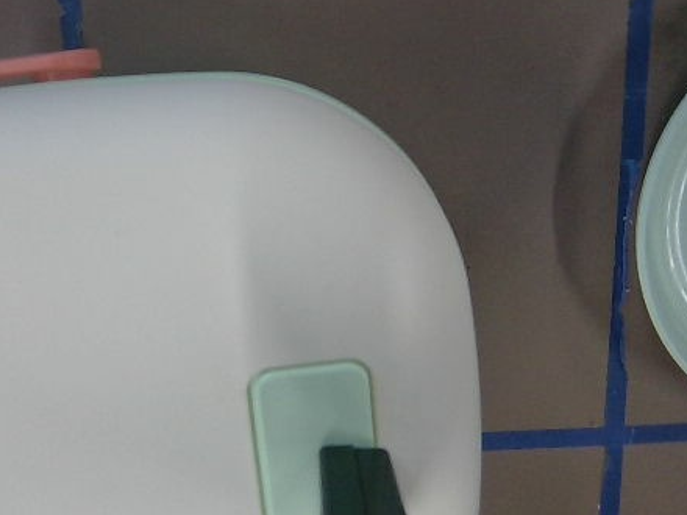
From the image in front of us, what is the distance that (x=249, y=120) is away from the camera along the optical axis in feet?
0.494

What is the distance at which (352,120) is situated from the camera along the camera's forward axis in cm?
16.3

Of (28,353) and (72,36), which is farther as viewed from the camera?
(72,36)

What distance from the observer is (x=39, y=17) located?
29.9 cm

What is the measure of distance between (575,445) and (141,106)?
29.4 cm

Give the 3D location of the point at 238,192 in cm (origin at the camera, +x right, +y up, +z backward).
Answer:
(-2.2, 1.3, -14.7)

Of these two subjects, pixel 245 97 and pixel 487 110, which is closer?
pixel 245 97

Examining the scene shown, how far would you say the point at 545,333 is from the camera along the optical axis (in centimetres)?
35.0

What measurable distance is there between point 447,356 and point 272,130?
0.203 ft

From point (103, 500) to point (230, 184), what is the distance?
76 millimetres

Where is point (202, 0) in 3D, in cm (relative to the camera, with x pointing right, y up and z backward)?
(-6.0, 11.0, -30.1)

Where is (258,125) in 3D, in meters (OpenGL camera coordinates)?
(-0.018, 0.028, -0.151)

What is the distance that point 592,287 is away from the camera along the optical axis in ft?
1.131

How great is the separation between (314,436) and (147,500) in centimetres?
4.1

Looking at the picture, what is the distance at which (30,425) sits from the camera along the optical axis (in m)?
0.155

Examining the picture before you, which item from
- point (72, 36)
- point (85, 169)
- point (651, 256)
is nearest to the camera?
point (85, 169)

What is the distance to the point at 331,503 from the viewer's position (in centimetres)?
13.3

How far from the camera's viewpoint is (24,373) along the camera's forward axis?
5.98 inches

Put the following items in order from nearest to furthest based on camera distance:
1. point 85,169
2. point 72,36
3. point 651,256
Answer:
point 85,169, point 72,36, point 651,256

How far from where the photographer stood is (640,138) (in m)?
0.327

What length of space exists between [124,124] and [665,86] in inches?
10.20

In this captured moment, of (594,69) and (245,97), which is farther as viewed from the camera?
(594,69)

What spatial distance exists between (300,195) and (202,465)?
2.44 inches
